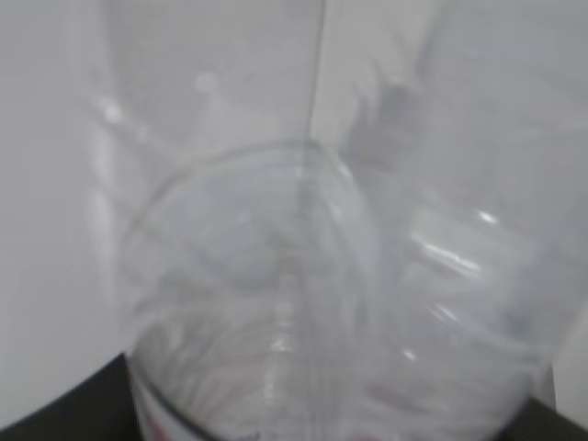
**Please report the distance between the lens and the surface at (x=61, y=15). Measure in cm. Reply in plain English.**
The z-distance from the camera to the surface at (x=61, y=15) is 30.6 cm.

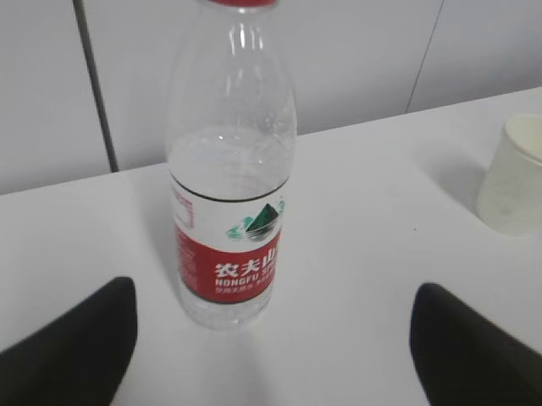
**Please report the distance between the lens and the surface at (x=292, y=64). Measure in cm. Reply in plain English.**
The z-distance from the camera to the surface at (x=292, y=64) is 45.9 cm.

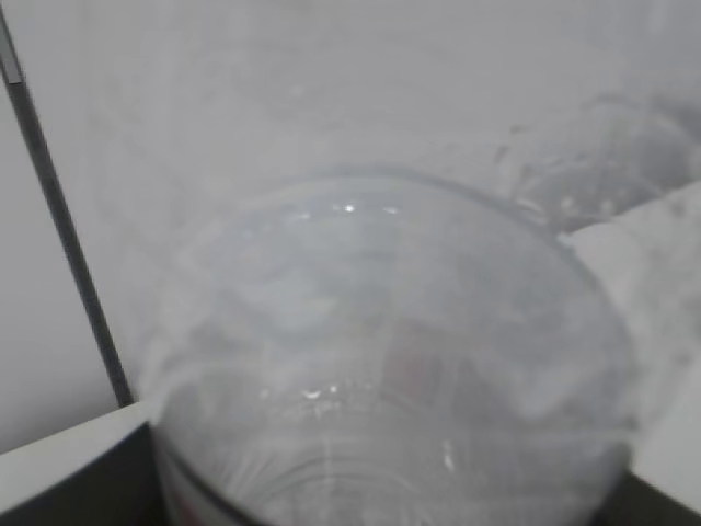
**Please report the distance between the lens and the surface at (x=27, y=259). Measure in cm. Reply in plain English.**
The z-distance from the camera to the surface at (x=27, y=259) is 24.3 cm.

